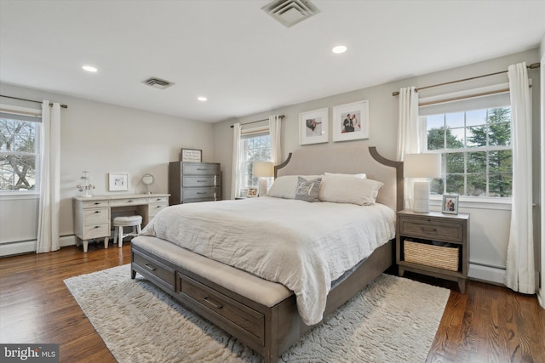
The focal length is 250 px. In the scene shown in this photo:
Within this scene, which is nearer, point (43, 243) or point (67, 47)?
point (67, 47)

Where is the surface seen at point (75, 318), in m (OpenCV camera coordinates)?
(-1.56, 1.08, 2.01)

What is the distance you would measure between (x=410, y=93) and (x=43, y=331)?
4189 mm

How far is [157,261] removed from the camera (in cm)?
228

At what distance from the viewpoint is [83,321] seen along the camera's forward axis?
196 cm

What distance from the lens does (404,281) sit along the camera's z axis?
268 centimetres

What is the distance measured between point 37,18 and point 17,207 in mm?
2973

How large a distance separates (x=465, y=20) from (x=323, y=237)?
208 cm

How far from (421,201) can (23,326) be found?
368 centimetres

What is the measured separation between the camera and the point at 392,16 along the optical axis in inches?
78.2

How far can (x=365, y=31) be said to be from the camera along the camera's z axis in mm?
2188

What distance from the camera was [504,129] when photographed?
8.87 feet

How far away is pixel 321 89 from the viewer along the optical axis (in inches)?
145

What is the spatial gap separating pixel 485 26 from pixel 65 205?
18.6ft

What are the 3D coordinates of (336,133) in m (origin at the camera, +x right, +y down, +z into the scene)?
(0.98, -0.74, 3.88)

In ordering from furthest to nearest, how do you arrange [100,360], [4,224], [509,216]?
[4,224]
[509,216]
[100,360]

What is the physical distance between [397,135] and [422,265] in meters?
1.61

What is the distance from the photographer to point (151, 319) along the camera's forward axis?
6.49ft

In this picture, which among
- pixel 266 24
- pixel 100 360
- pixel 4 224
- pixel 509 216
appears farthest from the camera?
pixel 4 224

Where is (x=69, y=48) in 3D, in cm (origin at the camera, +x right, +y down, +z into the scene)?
(-197, -130, 247)

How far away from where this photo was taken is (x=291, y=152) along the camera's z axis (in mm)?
4438

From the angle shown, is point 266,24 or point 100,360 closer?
point 100,360
